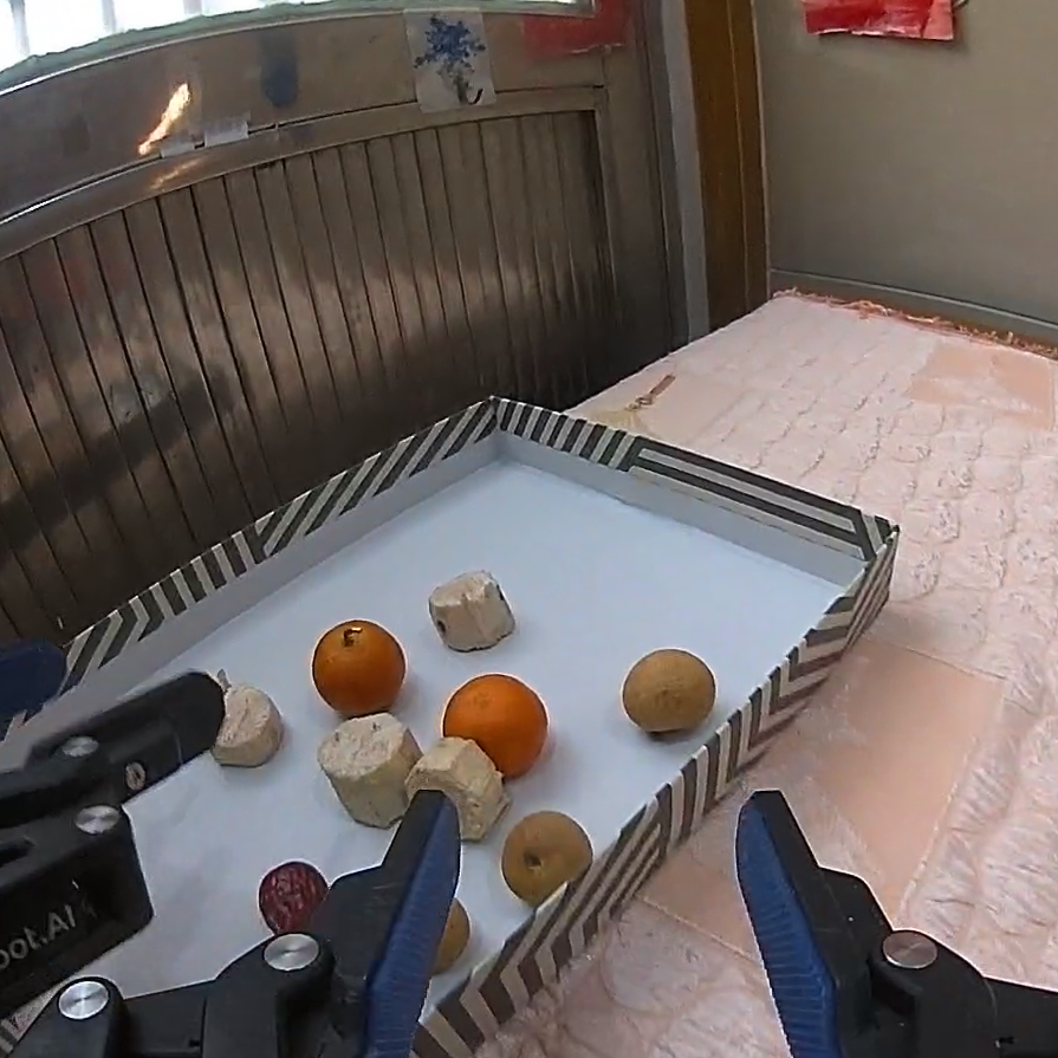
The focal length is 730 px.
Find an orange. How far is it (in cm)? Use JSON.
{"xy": [498, 713], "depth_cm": 20.9}
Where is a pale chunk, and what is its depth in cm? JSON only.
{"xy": [367, 760], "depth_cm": 20.5}
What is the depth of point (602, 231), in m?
0.604
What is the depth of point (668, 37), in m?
0.537
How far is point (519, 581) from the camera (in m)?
0.300
